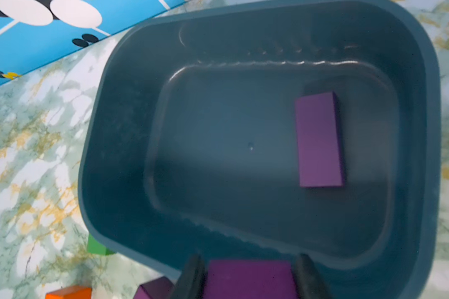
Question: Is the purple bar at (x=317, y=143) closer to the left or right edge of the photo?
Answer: Right

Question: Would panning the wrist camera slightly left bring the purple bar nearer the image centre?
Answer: No

